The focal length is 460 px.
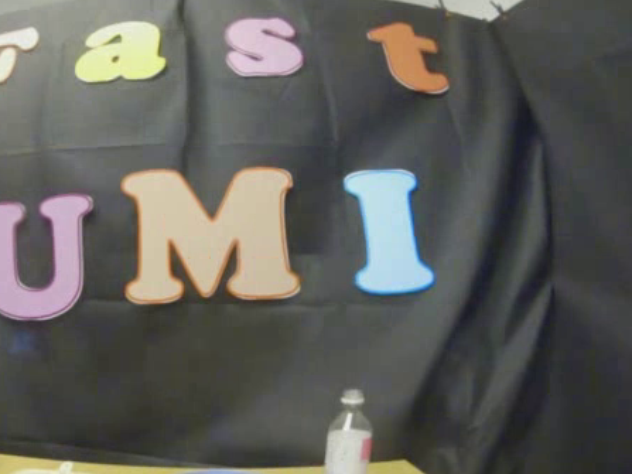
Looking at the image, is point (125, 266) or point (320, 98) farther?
point (320, 98)

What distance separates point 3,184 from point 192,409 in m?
0.716

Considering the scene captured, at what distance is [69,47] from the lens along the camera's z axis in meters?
1.007

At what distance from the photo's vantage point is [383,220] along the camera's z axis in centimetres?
96.8

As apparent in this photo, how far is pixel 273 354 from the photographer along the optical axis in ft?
2.822

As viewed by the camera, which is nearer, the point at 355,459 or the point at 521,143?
the point at 355,459

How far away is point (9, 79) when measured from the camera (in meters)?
0.954

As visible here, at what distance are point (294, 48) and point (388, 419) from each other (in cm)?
97.8

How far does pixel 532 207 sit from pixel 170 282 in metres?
0.843

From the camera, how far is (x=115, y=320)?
2.732 ft

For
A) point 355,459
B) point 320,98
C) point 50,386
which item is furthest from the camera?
point 320,98

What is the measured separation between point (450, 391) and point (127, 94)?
3.335ft

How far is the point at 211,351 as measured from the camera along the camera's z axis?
84.6 cm

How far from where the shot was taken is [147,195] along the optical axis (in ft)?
2.996

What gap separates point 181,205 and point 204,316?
0.263 m

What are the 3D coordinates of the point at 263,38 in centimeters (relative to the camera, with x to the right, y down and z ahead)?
(-8.3, -58.2, 108.6)

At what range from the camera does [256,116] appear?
1.007 meters

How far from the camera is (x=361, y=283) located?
3.023 ft

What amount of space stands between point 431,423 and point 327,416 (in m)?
0.226

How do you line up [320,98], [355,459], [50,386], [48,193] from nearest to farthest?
[355,459] → [50,386] → [48,193] → [320,98]

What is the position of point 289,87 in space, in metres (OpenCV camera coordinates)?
(-0.036, -0.403, 1.044)

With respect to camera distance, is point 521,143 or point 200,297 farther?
point 521,143

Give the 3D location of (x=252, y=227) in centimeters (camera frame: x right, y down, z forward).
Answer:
(-12.6, -2.3, 92.5)
